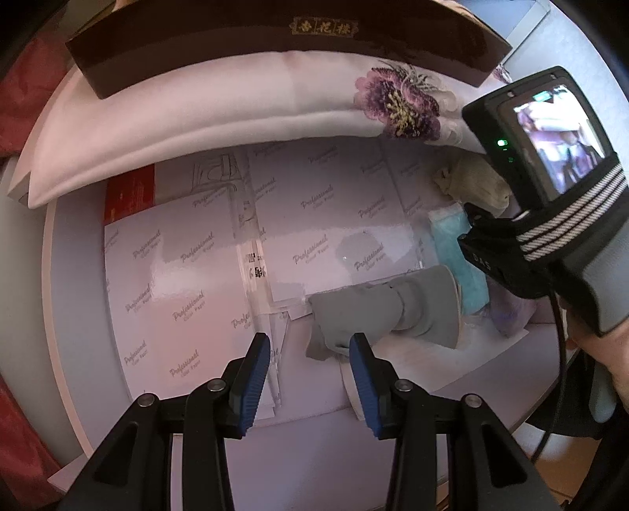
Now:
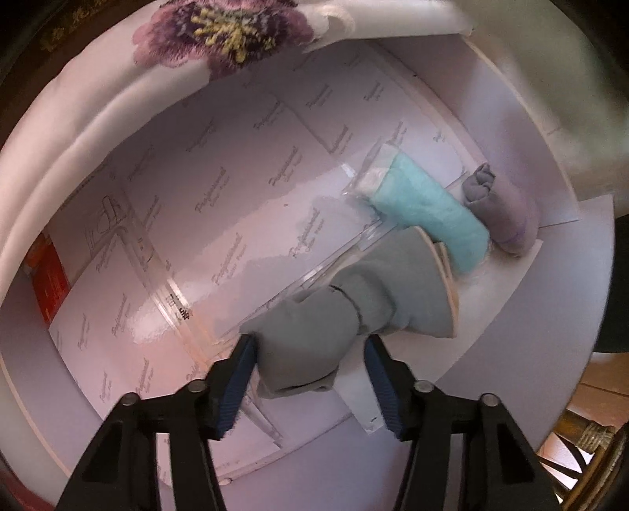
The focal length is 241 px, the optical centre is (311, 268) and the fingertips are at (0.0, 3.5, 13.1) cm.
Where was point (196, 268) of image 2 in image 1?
[284, 243]
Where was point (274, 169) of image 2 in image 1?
[364, 205]
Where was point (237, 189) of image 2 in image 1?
[336, 205]
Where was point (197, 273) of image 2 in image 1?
[283, 248]
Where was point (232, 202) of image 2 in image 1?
[329, 212]
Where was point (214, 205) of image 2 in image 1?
[316, 208]
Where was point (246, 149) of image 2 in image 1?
[351, 182]
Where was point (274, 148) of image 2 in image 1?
[369, 190]
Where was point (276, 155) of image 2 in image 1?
[369, 196]
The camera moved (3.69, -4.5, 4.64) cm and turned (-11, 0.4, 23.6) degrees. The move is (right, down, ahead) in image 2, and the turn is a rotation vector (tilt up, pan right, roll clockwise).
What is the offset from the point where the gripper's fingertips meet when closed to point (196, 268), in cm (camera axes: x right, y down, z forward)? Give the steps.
In image 1: (284, 243)
Lens distortion: too large to triangulate
Depth ≈ 14.2 cm
Right of the camera ≈ -7.3 cm
Down from the camera ≈ 0.0 cm
Offset = (right, down, depth) - fingertips = (-7.3, 0.0, 14.2) - (0.0, 3.5, 13.1) = (-7.3, -3.5, 1.1) cm
Between the fingers? no
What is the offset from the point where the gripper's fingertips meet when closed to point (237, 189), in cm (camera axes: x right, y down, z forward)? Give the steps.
In image 1: (336, 205)
Lens distortion: too large to triangulate
Depth ≈ 14.6 cm
Right of the camera ≈ -4.8 cm
Down from the camera ≈ -5.2 cm
Offset = (right, down, depth) - fingertips = (-4.8, -5.2, 14.6) - (0.0, 3.5, 13.1) = (-4.8, -8.7, 1.5) cm
Between the fingers? no
